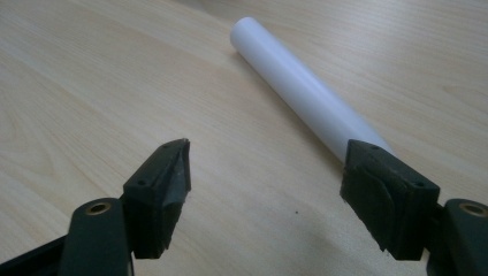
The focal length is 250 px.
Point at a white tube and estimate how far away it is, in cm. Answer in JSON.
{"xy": [337, 124], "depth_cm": 13.9}
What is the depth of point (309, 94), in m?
0.150
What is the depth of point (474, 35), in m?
0.201
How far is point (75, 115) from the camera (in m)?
0.177
